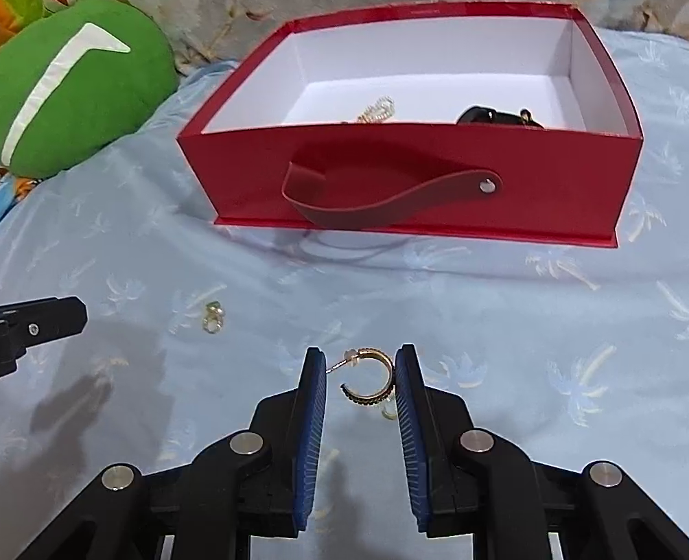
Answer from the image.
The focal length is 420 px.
I'd like the distance from the camera to the spot at (x=45, y=476). Report lengths in millimetres. Roughly is fine. -> 220 millimetres
I'd like the distance from the camera to the spot at (x=257, y=106). Report lengths in millimetres. Roughly is fine. -> 396 millimetres
I'd like the distance from the camera to the spot at (x=90, y=23). Report lengths in millimetres. Roughly is fine. -> 509 millimetres
I'd like the distance from the camera to the spot at (x=288, y=77). Report lengths in millimetres. Roughly is fine. -> 445 millimetres
